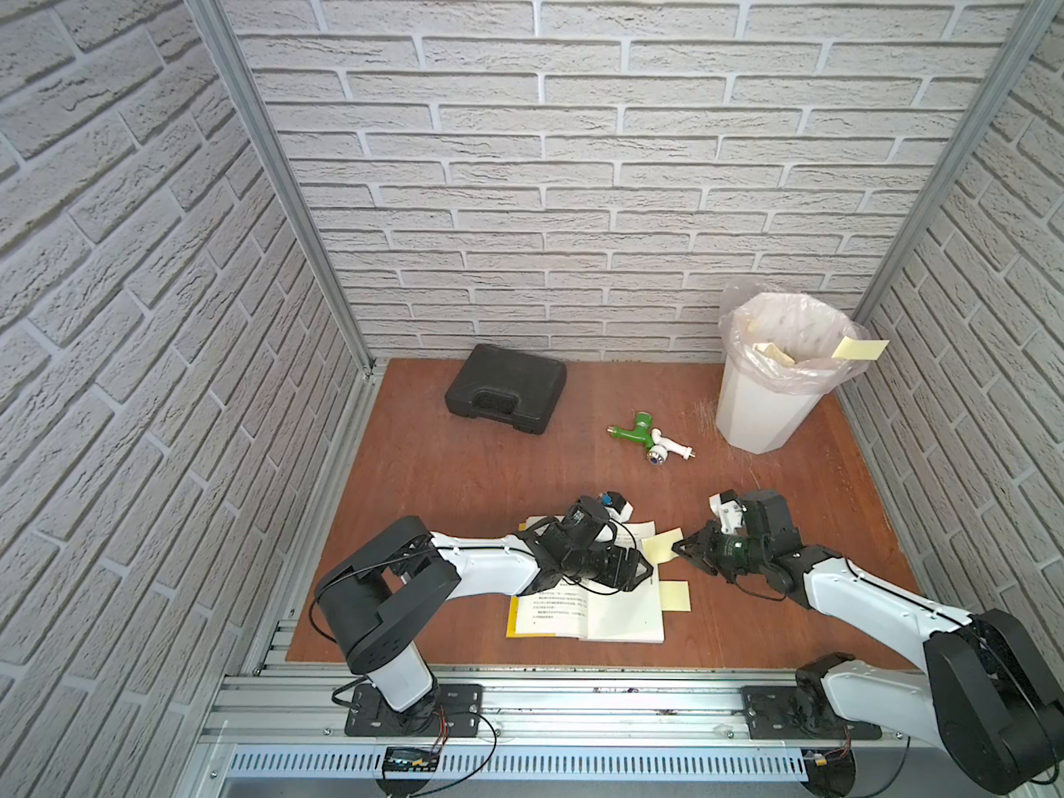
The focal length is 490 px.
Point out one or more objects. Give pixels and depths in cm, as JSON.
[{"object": "black plastic tool case", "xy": [522, 390], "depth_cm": 108.9}, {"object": "pink plastic bin liner", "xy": [772, 350], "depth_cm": 84.3}, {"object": "green white toy faucet", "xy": [659, 446], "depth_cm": 104.4}, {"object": "white trash bin", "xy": [761, 419], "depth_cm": 95.5}, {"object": "aluminium frame rail", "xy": [526, 709], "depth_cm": 76.8}]
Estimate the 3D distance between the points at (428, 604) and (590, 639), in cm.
44.5
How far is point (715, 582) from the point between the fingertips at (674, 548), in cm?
10.2
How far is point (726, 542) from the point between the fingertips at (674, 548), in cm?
12.0
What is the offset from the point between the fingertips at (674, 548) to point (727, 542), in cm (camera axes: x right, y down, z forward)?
6.5, -3.7, -9.7
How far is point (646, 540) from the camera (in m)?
0.90
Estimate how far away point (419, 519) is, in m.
0.52
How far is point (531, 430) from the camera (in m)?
1.08
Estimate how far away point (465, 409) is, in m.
1.09
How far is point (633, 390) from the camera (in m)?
1.19
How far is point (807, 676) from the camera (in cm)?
67.8
